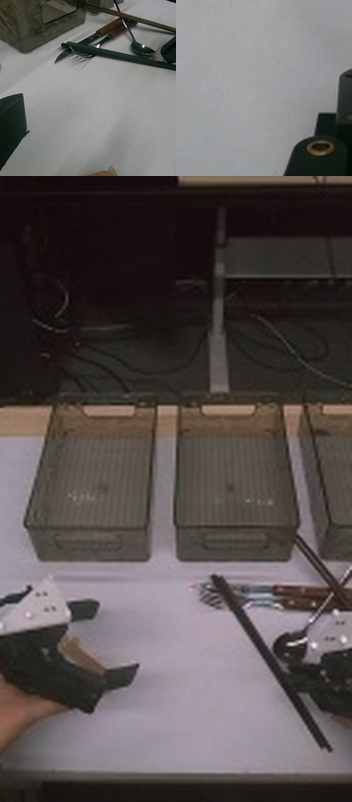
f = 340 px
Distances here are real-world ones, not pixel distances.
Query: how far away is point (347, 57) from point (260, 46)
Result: 0.034 m
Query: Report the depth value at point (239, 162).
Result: Estimated at 0.120 m.
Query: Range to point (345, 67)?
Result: Maybe 0.121 m.
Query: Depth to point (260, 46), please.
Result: 0.134 m, roughly.
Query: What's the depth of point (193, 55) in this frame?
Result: It's 0.141 m away.
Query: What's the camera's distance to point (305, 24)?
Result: Somewhere near 0.132 m.
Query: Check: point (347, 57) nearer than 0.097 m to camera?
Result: No
